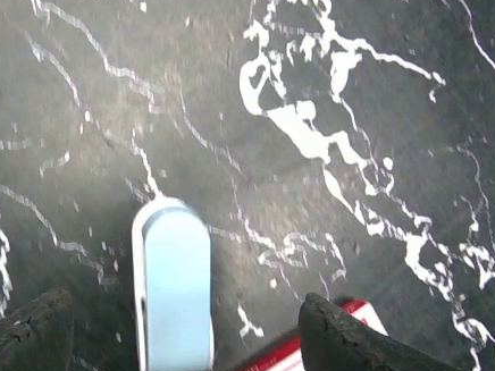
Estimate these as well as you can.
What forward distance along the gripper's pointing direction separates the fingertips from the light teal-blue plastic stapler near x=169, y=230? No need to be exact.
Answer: about 2 centimeters
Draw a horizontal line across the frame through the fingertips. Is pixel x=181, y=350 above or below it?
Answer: below
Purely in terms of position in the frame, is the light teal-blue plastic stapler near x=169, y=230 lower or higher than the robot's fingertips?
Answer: higher
